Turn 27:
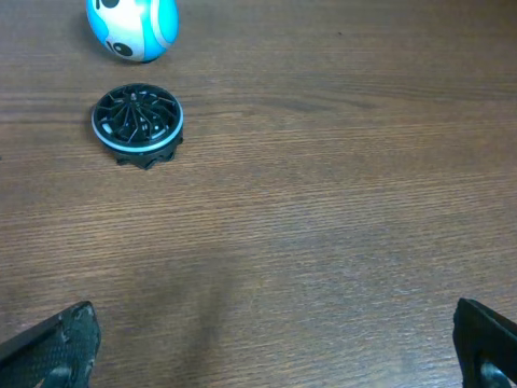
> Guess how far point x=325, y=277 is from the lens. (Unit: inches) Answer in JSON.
{"answer_in": 7.9}
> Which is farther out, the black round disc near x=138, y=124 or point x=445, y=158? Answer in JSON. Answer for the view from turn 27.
{"answer": "point x=445, y=158"}
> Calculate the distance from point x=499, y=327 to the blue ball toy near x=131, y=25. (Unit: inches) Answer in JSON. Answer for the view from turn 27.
{"answer_in": 9.6}
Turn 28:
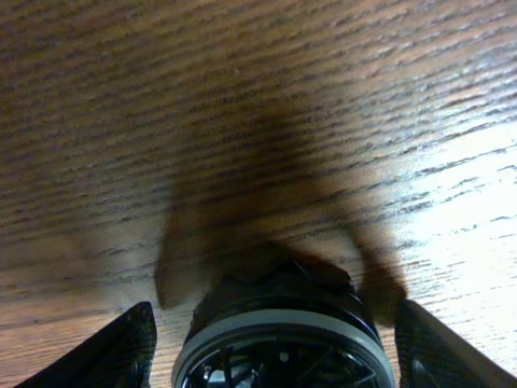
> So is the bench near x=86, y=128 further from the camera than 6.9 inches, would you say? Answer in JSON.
{"answer": false}
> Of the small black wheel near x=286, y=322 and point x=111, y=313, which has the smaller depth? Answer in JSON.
{"answer": "small black wheel near x=286, y=322"}
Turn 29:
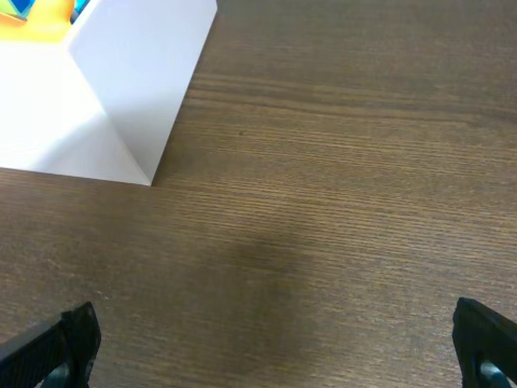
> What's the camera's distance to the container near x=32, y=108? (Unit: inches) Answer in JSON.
{"answer_in": 6.9}
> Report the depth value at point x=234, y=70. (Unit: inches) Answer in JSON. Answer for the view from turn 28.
{"answer_in": 2.8}
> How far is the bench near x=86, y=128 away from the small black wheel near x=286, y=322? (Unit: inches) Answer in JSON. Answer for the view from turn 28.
{"answer_in": 2.4}
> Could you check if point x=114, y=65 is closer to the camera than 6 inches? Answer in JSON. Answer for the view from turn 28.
{"answer": true}
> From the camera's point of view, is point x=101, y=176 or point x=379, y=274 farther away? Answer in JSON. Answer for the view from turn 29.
{"answer": "point x=101, y=176"}
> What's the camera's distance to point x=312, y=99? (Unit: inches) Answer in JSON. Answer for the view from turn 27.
{"answer_in": 10.7}
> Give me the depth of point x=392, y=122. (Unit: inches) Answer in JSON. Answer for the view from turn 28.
{"answer_in": 2.9}
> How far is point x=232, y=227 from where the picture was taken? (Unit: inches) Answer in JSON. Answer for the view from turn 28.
{"answer_in": 3.5}
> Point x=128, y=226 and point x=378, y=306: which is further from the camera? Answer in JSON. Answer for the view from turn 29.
{"answer": "point x=128, y=226"}
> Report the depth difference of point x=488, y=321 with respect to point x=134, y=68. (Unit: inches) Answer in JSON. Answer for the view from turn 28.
{"answer_in": 1.0}
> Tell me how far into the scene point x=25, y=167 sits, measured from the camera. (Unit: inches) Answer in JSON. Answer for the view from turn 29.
{"answer_in": 9.4}
